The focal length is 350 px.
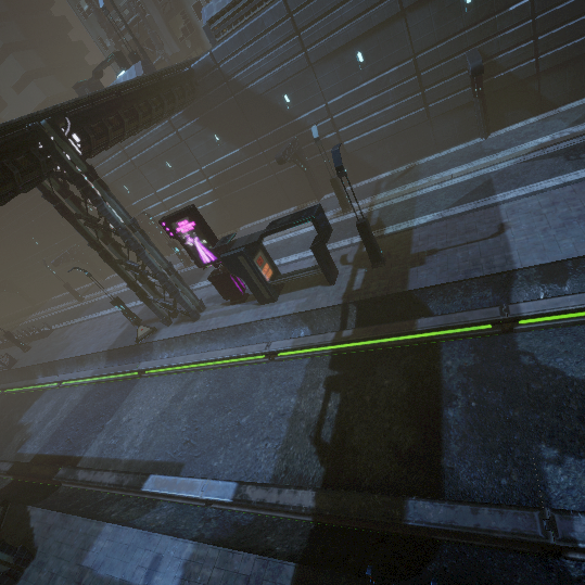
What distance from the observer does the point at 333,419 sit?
1234 cm

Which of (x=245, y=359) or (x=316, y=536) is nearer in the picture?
(x=316, y=536)

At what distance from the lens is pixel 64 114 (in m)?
17.0

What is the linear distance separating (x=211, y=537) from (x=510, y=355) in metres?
11.1

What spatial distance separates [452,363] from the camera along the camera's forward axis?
38.7ft

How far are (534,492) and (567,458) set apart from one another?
1.20 m

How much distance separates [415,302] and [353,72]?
666 inches

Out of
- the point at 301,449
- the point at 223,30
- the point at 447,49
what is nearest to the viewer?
the point at 301,449

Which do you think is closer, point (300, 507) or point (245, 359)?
point (300, 507)

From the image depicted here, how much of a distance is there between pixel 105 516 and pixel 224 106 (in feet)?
85.4

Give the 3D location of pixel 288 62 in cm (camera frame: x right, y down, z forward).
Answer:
(-22, -1489, 2360)

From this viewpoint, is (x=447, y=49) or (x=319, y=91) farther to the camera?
(x=319, y=91)

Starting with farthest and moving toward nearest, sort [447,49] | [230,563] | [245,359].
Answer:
1. [447,49]
2. [245,359]
3. [230,563]

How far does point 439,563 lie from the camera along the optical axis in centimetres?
747

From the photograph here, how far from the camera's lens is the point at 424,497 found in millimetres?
8261

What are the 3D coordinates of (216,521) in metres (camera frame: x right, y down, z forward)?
(-2.50, 7.60, 11.16)

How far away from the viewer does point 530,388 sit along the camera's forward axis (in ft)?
32.2

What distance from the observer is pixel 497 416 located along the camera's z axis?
9.64 m

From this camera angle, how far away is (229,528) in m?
10.7

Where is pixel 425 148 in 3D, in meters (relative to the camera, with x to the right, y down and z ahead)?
(9.31, -9.93, 24.36)

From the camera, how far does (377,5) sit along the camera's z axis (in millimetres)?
20622

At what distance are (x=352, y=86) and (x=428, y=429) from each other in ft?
72.2

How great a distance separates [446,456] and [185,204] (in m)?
30.7
